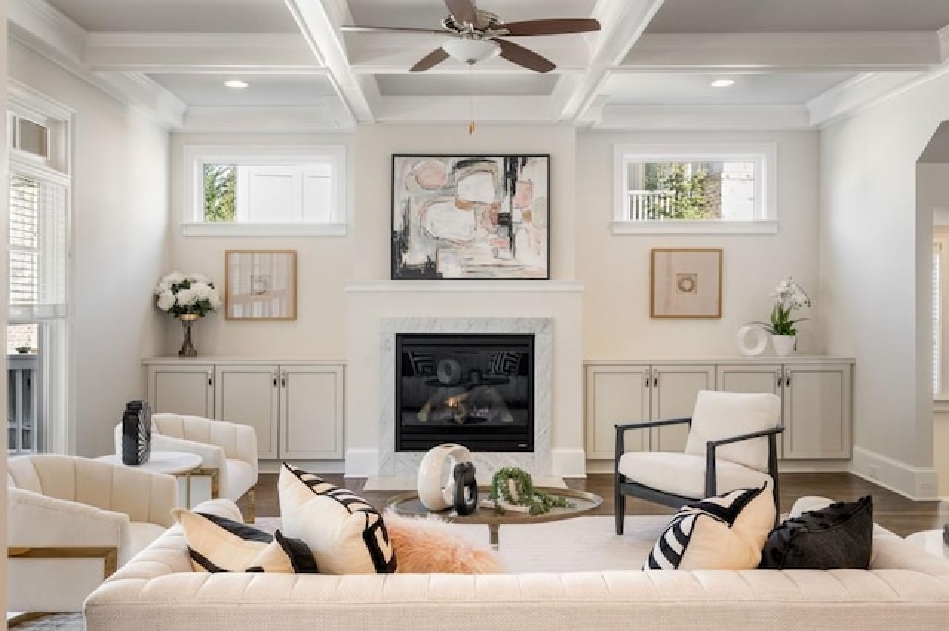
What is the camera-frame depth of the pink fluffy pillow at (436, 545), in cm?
209.0
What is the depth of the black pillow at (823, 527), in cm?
203.7
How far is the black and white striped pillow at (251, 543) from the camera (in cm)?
210.5
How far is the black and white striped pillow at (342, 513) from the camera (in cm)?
202.9
